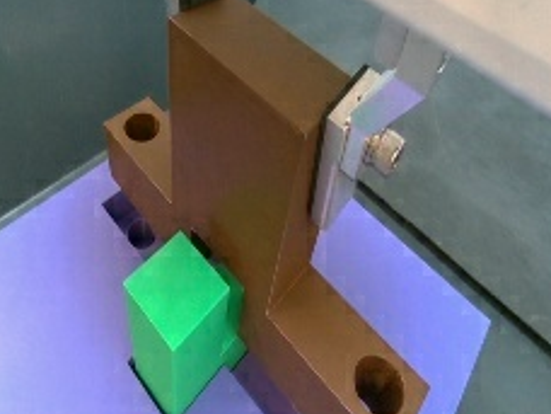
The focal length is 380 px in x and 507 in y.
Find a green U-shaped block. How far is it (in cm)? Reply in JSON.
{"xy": [182, 311], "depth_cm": 14.4}
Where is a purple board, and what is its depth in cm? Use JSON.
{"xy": [35, 349], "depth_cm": 18.2}
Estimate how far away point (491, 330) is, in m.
0.292
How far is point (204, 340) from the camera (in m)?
0.154
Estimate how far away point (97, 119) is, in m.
0.321
